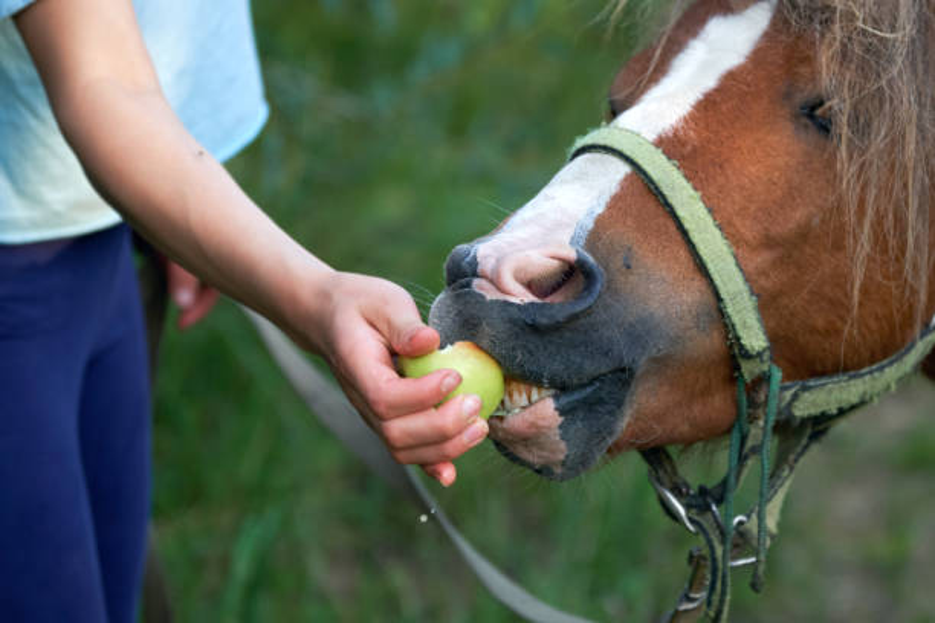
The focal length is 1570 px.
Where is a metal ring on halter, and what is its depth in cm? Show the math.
Location: (672, 504)
Endpoints: (650, 477), (695, 533)
Apparent span = √((695 - 650)² + (533 - 477)²) = 72 px
Real span ≈ 4.6 cm
Depth = focal length · real span / apparent span = 1570 · 4.6 / 72 = 100.3 cm
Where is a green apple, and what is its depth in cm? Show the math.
Location: (469, 370)
Endpoints: (401, 356), (501, 387)
Apparent span = √((501 - 401)² + (387 - 356)²) = 105 px
Real span ≈ 5.6 cm
Depth = focal length · real span / apparent span = 1570 · 5.6 / 105 = 83.7 cm
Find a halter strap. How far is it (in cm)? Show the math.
Location: (697, 238)
Endpoints: (611, 125), (767, 370)
Apparent span = √((767 - 611)² + (370 - 125)²) = 290 px
Real span ≈ 17.3 cm
Depth = focal length · real span / apparent span = 1570 · 17.3 / 290 = 93.7 cm
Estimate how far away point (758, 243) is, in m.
0.951
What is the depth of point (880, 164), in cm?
94.7
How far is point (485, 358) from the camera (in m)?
0.845
